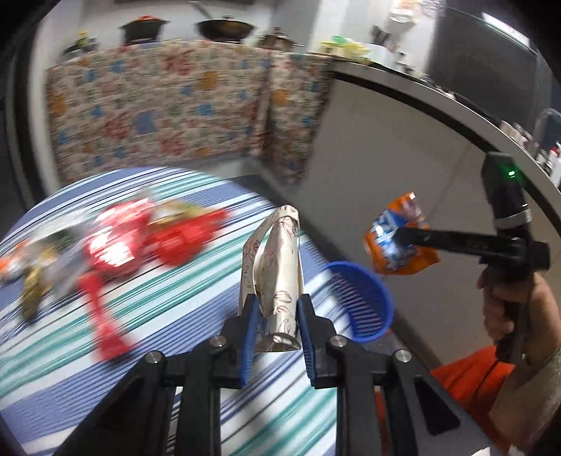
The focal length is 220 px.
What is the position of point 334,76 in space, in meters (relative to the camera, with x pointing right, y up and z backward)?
(0.213, 0.616, -0.606)

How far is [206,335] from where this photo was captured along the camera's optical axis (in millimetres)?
198

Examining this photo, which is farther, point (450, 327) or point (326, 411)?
point (450, 327)

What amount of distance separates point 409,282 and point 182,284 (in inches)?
27.93

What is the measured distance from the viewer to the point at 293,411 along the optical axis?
0.511 ft

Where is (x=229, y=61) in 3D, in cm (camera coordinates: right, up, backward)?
(-19.6, 74.3, -63.3)

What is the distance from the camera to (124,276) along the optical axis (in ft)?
0.713

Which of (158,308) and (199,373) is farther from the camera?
(158,308)

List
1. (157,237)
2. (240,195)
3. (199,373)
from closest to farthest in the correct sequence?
(199,373), (157,237), (240,195)

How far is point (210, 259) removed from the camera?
0.271 m

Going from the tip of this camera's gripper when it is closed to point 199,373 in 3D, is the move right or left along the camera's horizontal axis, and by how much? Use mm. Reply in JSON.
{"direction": "left", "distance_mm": 24}

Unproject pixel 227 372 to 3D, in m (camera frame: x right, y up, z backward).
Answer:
(-0.017, -0.044, -0.061)

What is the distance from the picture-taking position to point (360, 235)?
2.536 feet

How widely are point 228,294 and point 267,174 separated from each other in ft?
3.224

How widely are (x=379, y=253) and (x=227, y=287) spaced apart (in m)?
0.180

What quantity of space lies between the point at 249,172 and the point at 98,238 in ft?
3.517

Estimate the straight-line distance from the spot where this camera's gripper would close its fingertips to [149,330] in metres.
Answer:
0.155

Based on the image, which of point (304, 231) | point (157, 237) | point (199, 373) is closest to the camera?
point (199, 373)

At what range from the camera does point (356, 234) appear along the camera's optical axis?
2.595 ft

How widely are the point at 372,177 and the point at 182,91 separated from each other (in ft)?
2.595

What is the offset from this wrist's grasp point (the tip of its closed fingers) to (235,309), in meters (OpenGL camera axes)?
(-0.047, -0.041, -0.098)

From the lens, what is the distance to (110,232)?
0.657 feet

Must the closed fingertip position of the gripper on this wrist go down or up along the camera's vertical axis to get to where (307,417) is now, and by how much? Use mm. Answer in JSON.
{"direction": "down", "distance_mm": 132}

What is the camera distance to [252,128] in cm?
93.0

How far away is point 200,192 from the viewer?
37.7cm

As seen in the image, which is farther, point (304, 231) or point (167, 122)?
point (304, 231)

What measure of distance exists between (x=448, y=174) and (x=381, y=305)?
430 mm
